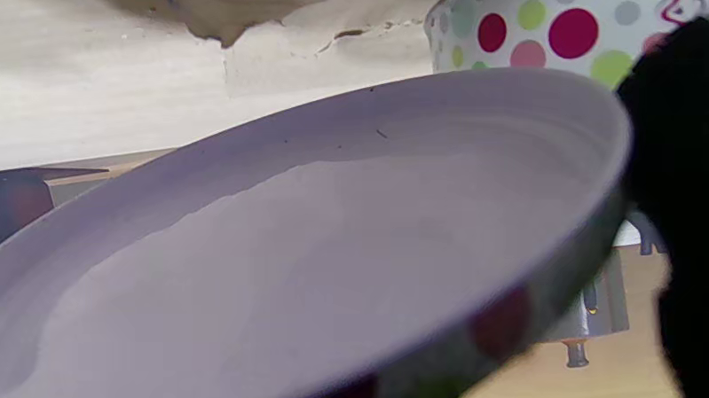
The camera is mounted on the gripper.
1. Compute the depth of pixel (183, 132) in camera coordinates.
A) 27 centimetres B) 41 centimetres
B
2. What's the distance to pixel (586, 347) from the camera position?
A) 112 centimetres B) 79 centimetres C) 55 centimetres
C
3. I'd like the distance from the camera to pixel (100, 161).
A) 112 centimetres B) 51 centimetres C) 24 centimetres
B
